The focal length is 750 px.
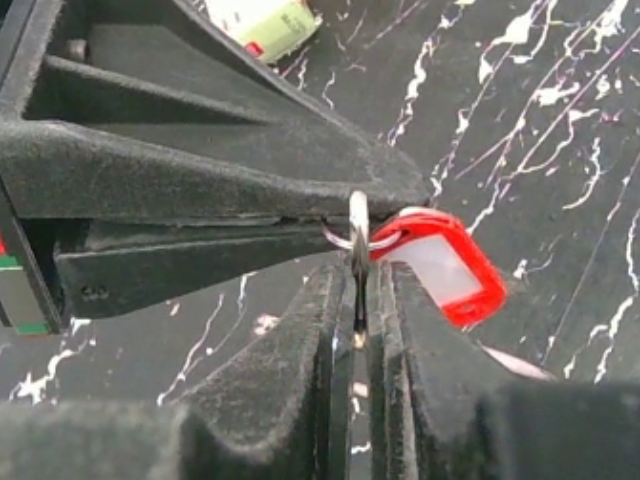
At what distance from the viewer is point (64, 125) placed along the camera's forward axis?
0.138 meters

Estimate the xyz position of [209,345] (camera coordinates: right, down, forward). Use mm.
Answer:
(-57, 54, 405)

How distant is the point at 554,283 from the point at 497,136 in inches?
3.36

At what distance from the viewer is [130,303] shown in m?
0.169

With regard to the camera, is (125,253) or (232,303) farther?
(232,303)

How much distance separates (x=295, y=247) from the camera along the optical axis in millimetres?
158

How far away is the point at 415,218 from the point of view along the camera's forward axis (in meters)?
0.154

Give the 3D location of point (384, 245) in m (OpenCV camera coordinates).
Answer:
(0.014, 0.001, 0.156)

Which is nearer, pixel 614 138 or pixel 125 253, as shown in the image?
pixel 125 253

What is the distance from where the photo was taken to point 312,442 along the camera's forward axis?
0.257 feet

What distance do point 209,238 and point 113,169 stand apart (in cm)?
2.6

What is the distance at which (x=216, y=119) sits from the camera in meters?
0.161

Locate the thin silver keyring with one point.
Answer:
[344,241]

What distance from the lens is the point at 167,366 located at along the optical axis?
1.355 feet

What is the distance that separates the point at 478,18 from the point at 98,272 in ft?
1.022

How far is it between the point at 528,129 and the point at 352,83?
11.4 centimetres

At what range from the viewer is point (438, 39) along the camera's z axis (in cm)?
41.6

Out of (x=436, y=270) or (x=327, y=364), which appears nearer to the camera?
(x=327, y=364)
